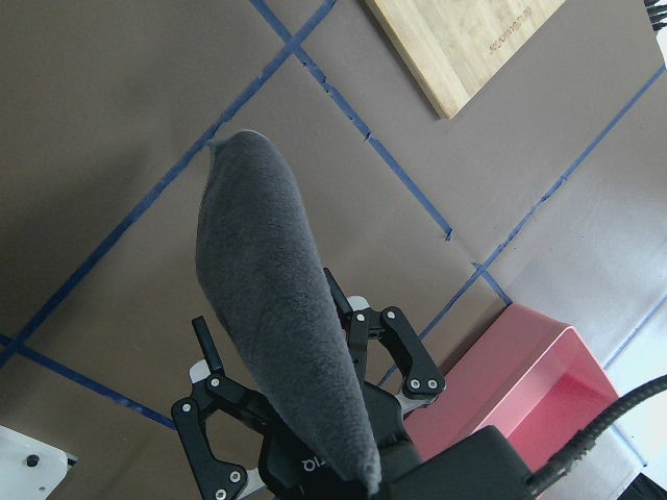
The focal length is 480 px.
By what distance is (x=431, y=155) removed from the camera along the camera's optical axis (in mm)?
581

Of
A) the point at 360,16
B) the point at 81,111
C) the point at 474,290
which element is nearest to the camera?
the point at 81,111

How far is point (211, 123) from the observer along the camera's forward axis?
18.42 inches

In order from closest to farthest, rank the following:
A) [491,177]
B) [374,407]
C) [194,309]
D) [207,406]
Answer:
[374,407]
[207,406]
[194,309]
[491,177]

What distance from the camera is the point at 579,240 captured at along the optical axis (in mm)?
739

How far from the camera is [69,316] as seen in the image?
18.60 inches

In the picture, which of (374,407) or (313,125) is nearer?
(374,407)

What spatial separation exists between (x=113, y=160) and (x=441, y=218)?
38.4cm

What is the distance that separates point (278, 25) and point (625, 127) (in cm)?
53.0

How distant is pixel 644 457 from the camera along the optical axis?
103.8 cm

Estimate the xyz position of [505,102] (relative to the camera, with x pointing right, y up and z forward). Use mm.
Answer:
(212, 186, 599)

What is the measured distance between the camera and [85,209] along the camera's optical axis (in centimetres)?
44.8

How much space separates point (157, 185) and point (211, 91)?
0.340ft

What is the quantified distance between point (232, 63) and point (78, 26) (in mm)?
130

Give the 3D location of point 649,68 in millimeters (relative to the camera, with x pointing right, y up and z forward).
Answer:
(444, 260, 678)

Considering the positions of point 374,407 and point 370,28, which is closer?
point 374,407

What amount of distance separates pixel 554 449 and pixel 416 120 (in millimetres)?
577

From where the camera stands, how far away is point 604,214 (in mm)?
742

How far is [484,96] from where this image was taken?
583 mm

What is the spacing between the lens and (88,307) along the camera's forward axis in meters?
0.478

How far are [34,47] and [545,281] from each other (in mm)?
697

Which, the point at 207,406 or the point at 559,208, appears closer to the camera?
the point at 207,406

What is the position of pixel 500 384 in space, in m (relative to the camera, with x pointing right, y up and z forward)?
(0.223, -0.176, 0.647)
